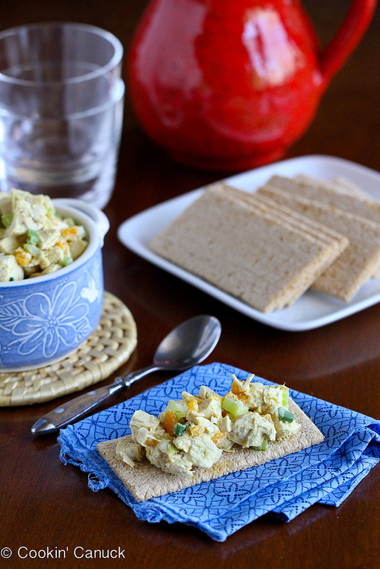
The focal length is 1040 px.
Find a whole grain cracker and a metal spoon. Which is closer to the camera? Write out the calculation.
Whole grain cracker: pixel (227, 464), depth: about 57.7 cm
Metal spoon: pixel (165, 358), depth: about 68.4 cm
Comparison: 57.7 < 68.4
Closer to the camera: whole grain cracker
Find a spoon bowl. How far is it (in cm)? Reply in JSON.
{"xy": [188, 343], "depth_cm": 69.8}
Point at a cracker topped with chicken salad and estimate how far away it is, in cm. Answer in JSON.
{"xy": [208, 437], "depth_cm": 56.8}
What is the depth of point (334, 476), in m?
0.581
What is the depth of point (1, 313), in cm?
62.8
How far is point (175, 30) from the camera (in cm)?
86.3
